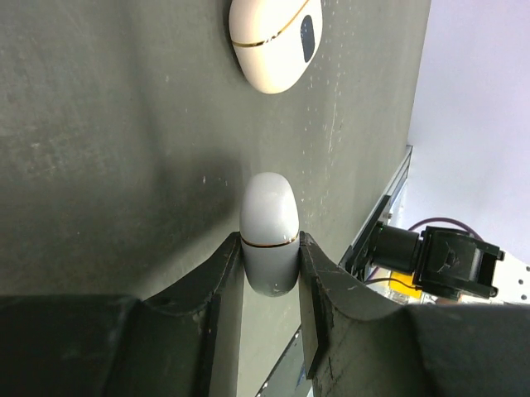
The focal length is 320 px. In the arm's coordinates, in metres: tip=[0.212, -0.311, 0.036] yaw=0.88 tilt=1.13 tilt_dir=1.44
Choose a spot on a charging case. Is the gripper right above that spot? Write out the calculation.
Charging case: at (275, 33)
Spot straight below the gripper: (229, 229)
Error right in the picture: about 0.002 m
Error up in the picture: about 0.086 m
Picture right, in the arm's axes = (cos(yaw), sin(yaw)) = (cos(0.88), sin(0.88)) = (0.637, 0.771)
Picture up, in the arm's axes = (-sin(yaw), cos(yaw)) = (-0.771, 0.637)
Move = error right * picture right + error up * picture up = 0.002 * (0.637, 0.771) + 0.086 * (-0.771, 0.637) = (-0.065, 0.056) m
New position = tip + move = (0.212, -0.311) + (-0.065, 0.056) = (0.147, -0.255) m
Length of the move = sqrt((-0.065)^2 + 0.056^2) = 0.086 m
Lined up (within 0.02 m)? 0.086 >= 0.02, so no
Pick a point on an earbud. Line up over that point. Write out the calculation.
Earbud: at (269, 223)
Spot straight below the gripper: (229, 229)
Error right in the picture: about -0.020 m (as if seen from straight overhead; perspective puts the point's pixel right of the landing spot)
Error up in the picture: about 0.020 m
Picture right, in the arm's axes = (cos(yaw), sin(yaw)) = (cos(0.88), sin(0.88)) = (0.637, 0.771)
Picture up, in the arm's axes = (-sin(yaw), cos(yaw)) = (-0.771, 0.637)
Move = error right * picture right + error up * picture up = -0.020 * (0.637, 0.771) + 0.020 * (-0.771, 0.637) = (-0.028, -0.003) m
New position = tip + move = (0.212, -0.311) + (-0.028, -0.003) = (0.184, -0.314) m
Length of the move = sqrt((-0.028)^2 + (-0.003)^2) = 0.028 m
Lined up before moving (within 0.02 m)? 0.028 >= 0.02, so no
